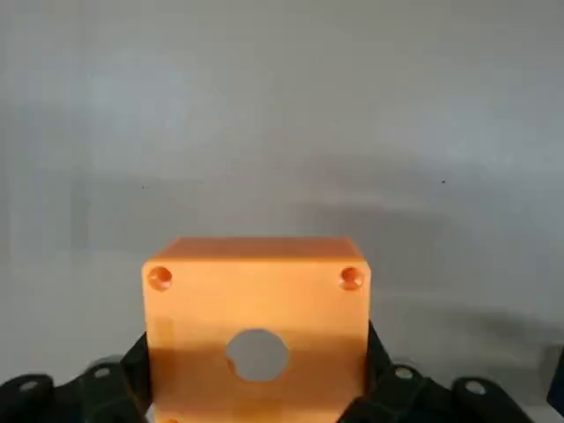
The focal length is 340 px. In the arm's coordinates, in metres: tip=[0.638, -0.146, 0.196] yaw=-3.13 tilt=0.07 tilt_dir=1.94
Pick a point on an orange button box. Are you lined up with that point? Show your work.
Orange button box: at (256, 326)
Spot straight below the gripper: (265, 327)
Error right in the picture ≈ -0.001 m
Error up in the picture ≈ 0.021 m
Picture right, in the arm's axes = (cos(yaw), sin(yaw)) = (cos(-3.13), sin(-3.13)) = (-1.000, -0.012)
Picture up, in the arm's axes = (-sin(yaw), cos(yaw)) = (0.012, -1.000)
Move = error right × picture right + error up × picture up = -0.001 × (-1.000, -0.012) + 0.021 × (0.012, -1.000) = (0.001, -0.021) m
Target = tip + move = (0.638, -0.146) + (0.001, -0.021) = (0.639, -0.167) m
Distance to move = √(0.001² + (-0.021)²) = 0.021 m
Lined up (within 0.02 m)? 0.021 ≥ 0.02, so no
